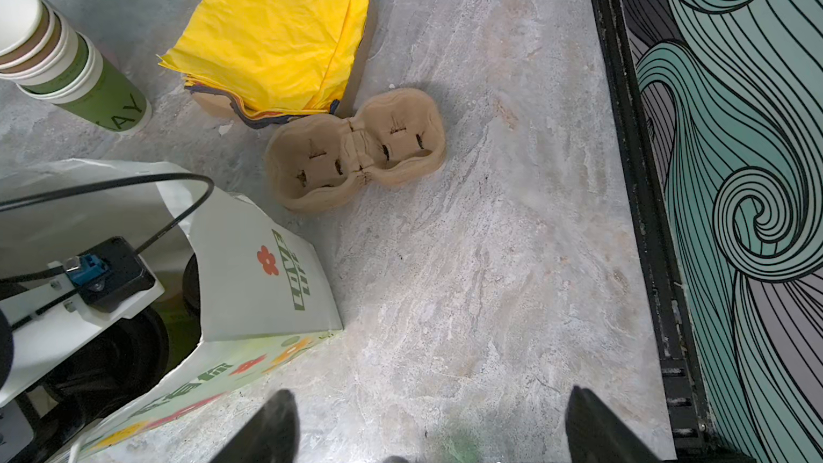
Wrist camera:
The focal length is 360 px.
What's the approach-axis offset to the brown pulp cup carrier from the fingertips? Report lengths in centimeters. No need to be exact. Reply in plain English. The brown pulp cup carrier is 39 cm ahead.
Say whether the arm needs to shift left or right to align with the brown pulp cup carrier. Reply in plain English. Should be left.
